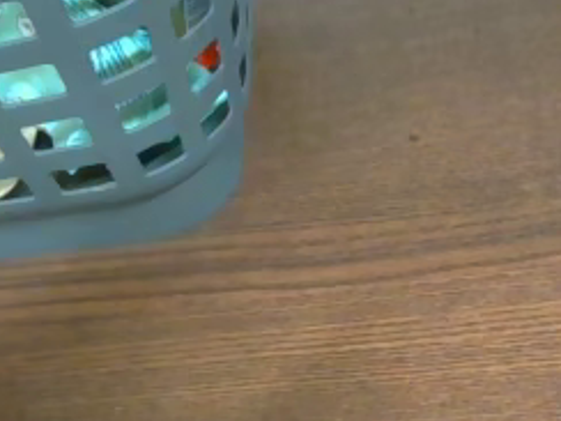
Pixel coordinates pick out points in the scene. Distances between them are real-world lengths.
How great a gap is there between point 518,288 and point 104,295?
0.509 ft

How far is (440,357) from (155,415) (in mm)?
98

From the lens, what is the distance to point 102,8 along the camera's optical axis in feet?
0.725

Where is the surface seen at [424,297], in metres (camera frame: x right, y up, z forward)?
(0.050, -0.031, 0.265)

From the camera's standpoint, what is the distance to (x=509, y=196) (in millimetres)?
287

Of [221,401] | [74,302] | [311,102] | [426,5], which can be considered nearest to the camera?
[221,401]

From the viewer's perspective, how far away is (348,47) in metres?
0.368

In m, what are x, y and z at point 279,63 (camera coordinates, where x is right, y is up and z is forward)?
(-0.001, 0.073, 0.370)

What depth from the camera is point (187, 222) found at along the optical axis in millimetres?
306

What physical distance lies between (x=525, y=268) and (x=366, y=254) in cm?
5.7

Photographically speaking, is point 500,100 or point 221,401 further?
point 500,100

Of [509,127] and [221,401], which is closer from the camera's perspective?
[221,401]

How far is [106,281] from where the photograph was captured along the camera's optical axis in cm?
29.8

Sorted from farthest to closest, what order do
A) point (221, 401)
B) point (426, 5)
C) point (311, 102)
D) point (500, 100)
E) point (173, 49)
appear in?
point (426, 5), point (311, 102), point (500, 100), point (221, 401), point (173, 49)

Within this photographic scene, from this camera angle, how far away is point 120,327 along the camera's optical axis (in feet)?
0.926

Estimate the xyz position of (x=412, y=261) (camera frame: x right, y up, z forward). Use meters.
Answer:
(0.048, -0.018, 0.277)

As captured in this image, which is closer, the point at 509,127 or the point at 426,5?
the point at 509,127

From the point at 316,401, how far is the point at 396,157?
0.370 ft

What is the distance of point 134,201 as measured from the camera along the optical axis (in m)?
0.286

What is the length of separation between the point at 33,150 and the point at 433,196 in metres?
0.151

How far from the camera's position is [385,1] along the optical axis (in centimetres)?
38.8

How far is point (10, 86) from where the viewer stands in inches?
9.46

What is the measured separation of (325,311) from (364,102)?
0.113 m
